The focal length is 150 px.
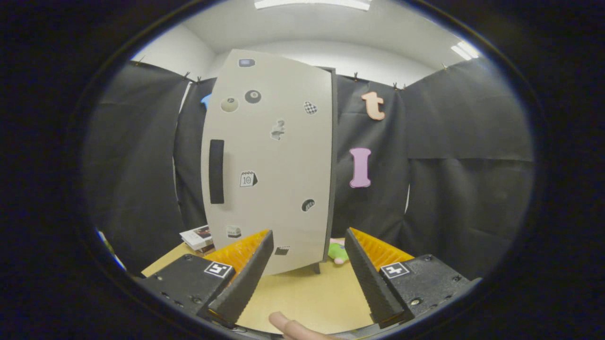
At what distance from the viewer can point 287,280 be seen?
1.532 ft

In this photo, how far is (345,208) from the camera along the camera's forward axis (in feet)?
3.261

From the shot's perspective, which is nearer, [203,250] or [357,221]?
[203,250]

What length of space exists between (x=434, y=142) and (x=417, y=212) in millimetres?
587

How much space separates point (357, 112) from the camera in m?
0.979

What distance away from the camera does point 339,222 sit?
3.285ft

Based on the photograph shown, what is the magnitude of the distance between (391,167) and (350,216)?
50.6cm

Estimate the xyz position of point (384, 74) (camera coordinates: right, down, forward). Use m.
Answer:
(0.733, -1.058, 1.004)

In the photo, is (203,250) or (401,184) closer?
(203,250)

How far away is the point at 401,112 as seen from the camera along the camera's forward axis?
3.231 feet

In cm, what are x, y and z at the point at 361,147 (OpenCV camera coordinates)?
(37.4, -19.2, 98.2)

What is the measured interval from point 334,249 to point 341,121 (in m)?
0.910

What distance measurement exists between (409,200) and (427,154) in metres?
0.441

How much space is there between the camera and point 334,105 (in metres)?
0.420

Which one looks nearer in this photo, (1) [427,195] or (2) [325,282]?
(2) [325,282]

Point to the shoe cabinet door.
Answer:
(272,156)

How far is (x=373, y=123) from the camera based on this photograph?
986 mm

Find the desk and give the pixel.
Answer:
(306, 298)

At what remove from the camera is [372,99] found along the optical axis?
0.976 metres
